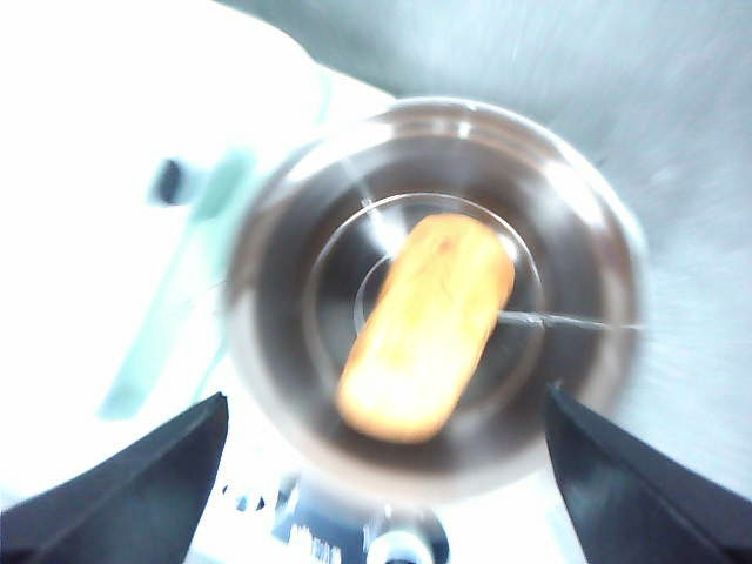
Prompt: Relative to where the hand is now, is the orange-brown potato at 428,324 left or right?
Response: right

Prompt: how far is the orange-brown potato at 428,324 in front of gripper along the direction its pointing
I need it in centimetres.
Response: 7.2 cm forward.

